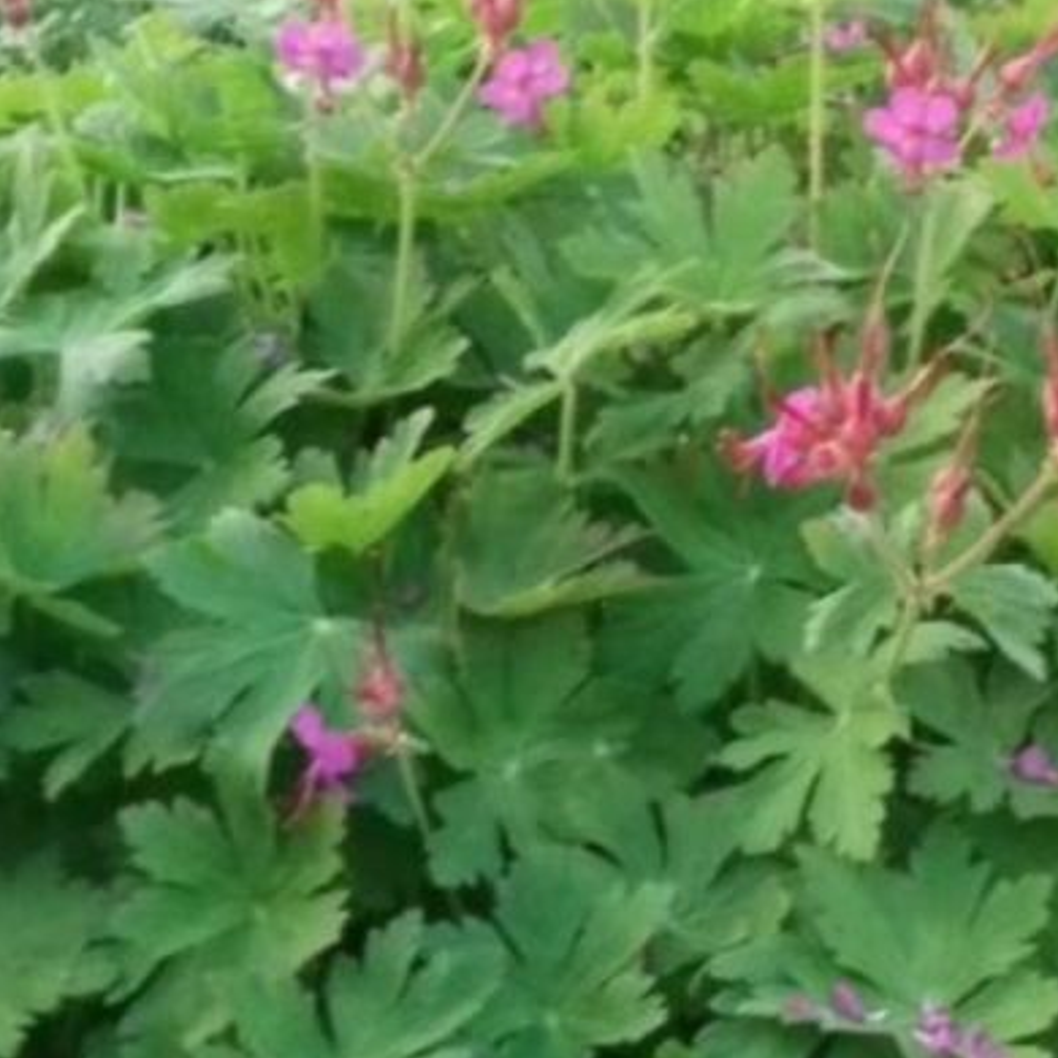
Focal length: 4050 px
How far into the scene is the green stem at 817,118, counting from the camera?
167.0 centimetres
